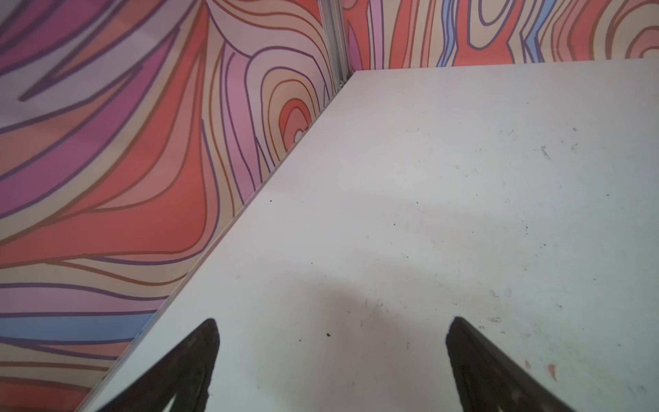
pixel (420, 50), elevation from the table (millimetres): 17
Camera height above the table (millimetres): 196
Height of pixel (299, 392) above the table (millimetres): 0
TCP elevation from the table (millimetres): 95
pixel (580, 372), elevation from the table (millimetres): 0
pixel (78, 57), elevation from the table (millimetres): 179
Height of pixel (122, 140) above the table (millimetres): 115
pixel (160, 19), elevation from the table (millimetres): 181
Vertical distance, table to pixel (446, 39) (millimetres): 30
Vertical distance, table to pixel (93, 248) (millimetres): 57
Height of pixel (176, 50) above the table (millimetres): 155
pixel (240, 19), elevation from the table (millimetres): 153
